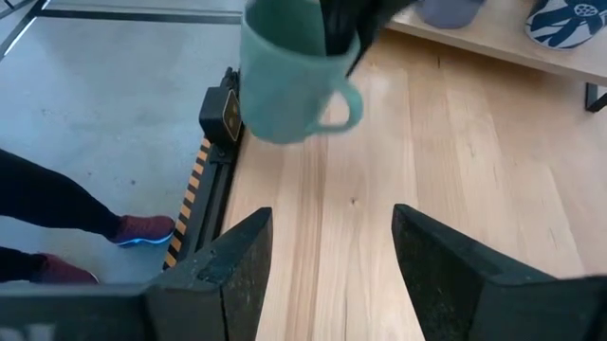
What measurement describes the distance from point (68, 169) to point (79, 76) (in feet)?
1.97

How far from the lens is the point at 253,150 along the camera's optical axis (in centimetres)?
34.9

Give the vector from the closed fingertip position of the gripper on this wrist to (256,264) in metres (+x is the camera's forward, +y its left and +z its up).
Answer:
(-0.029, 0.023, -0.006)

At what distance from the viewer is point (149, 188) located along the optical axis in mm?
1290

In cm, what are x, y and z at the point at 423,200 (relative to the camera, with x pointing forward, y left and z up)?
(30.8, -12.2, -3.1)

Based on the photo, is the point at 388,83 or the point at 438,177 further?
the point at 388,83

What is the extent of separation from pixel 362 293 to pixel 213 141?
0.693 ft

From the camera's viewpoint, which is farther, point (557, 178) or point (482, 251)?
point (557, 178)

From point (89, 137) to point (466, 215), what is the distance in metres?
1.64

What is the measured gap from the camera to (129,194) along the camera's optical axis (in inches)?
50.40

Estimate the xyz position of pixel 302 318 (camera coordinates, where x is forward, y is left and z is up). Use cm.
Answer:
(26.1, 0.1, -12.7)

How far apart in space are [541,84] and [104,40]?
212.2 cm

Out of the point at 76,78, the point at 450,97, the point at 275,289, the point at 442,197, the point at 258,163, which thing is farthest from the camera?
the point at 76,78

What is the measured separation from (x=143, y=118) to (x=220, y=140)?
1347mm

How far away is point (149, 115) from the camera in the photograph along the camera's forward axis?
1.48 m

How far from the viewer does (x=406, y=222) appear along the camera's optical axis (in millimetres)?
91

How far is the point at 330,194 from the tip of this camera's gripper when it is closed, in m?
0.21

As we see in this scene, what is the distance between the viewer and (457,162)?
327mm

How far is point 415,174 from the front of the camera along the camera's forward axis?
0.32 meters

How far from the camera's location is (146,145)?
1.39 meters

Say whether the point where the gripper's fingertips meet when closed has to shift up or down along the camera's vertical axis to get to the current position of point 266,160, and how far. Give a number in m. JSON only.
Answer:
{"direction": "up", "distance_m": 0.029}

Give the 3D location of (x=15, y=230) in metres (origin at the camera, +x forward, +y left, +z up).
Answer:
(1.233, 1.165, -0.248)

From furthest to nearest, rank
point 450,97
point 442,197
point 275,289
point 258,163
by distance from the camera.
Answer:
point 450,97, point 258,163, point 442,197, point 275,289

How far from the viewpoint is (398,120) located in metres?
0.36

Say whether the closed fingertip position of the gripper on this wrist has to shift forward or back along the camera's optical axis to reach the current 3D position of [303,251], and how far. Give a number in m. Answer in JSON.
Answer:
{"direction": "forward", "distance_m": 0.181}

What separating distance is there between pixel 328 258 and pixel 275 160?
0.12 metres

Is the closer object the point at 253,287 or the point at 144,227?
the point at 253,287
